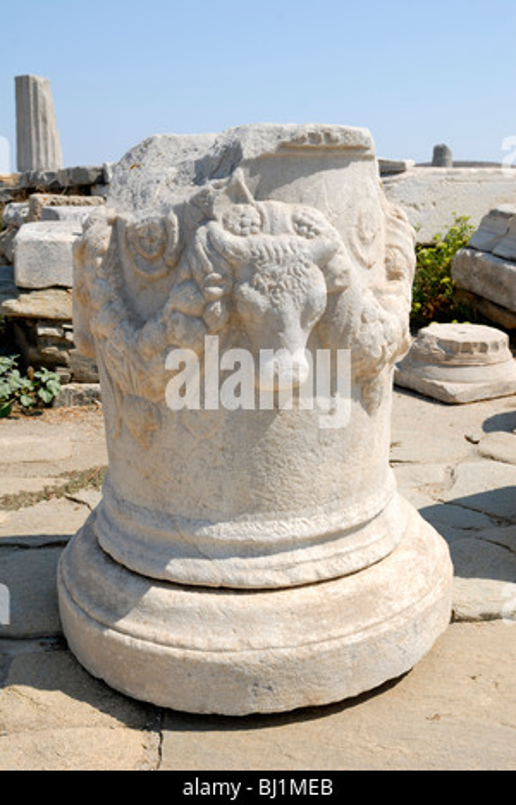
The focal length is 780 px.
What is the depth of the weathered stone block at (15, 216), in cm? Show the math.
Edges: (2, 214), (28, 214)
Physical size ≈ 27.6 cm
Size in pixels = 28 - 2 = 26 px
Depth = focal length × physical size / size in pixels = 780 × 27.6 / 26 = 828.0 cm
